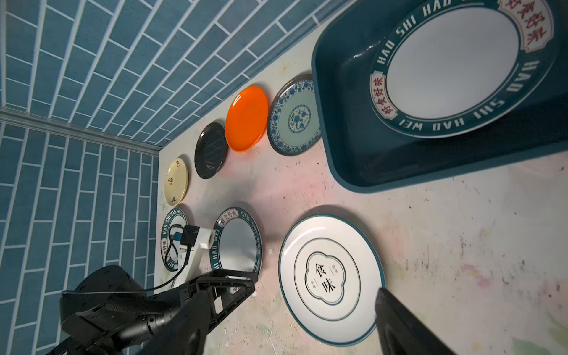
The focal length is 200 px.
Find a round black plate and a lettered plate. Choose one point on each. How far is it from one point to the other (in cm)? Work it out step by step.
Round black plate: at (211, 147), depth ≈ 56.9 cm
Lettered plate: at (330, 269), depth ≈ 32.9 cm
Gap across the image ≈ 36.8 cm
Depth gap = 56.9 − 32.9 = 24.0 cm
Total distance = √(gap across the image² + depth gap²) = √(36.8² + 24.0²) = 43.9 cm
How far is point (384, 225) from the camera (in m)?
0.29
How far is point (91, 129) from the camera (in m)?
0.69
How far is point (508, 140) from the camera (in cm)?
22.3
